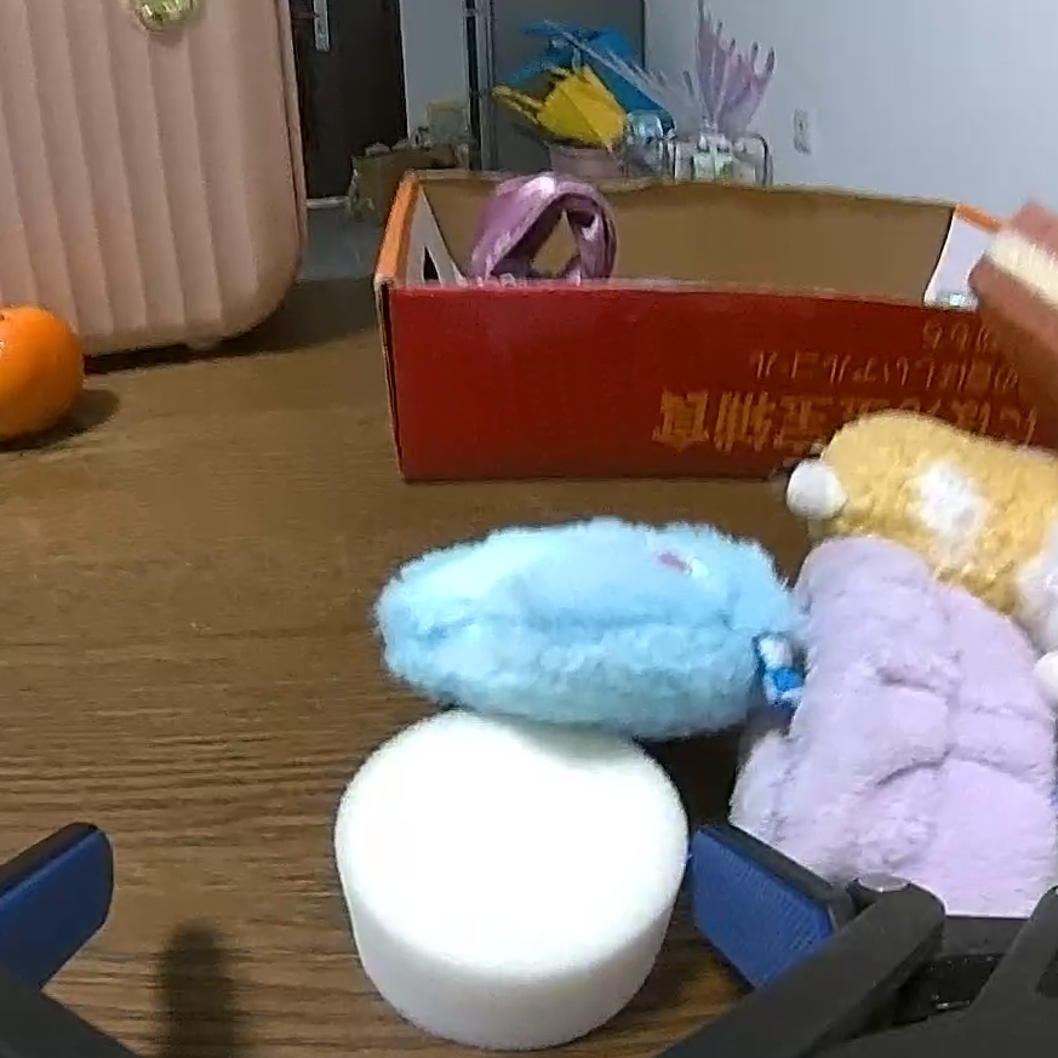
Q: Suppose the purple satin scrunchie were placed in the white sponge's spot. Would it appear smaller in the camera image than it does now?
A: no
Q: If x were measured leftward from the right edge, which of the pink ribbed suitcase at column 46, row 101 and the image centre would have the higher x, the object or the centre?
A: the object
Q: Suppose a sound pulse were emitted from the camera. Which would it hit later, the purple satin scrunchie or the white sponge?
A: the purple satin scrunchie
